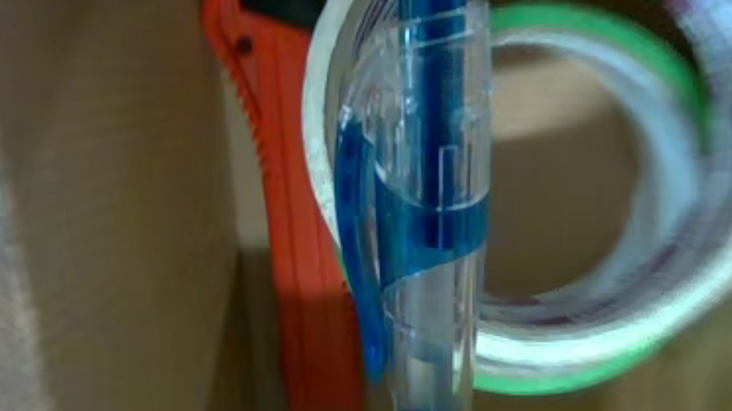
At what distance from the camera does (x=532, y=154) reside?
0.619 feet

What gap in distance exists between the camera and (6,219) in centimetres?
21.8

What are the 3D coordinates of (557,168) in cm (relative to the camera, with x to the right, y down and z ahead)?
(5.8, -1.1, 18.8)

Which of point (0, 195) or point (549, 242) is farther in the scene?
point (0, 195)

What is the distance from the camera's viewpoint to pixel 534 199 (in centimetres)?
19.1

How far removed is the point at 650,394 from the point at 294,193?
0.435ft

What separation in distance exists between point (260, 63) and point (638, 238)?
0.12 meters

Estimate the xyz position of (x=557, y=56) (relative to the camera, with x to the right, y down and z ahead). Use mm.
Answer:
(55, -43, 182)

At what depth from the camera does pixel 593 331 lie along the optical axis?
0.402 feet

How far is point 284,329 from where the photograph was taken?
0.21 meters

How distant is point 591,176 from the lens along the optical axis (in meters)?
0.19

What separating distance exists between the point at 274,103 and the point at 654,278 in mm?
115

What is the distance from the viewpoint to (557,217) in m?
0.19

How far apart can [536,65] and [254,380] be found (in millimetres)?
138

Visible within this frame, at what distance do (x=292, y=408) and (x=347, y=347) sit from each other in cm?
3.1

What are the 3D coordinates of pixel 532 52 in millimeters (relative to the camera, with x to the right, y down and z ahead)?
(48, -44, 183)

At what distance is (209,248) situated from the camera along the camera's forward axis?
19.8 centimetres

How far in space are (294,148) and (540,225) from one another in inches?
3.05

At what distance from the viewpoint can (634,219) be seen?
18.8 cm
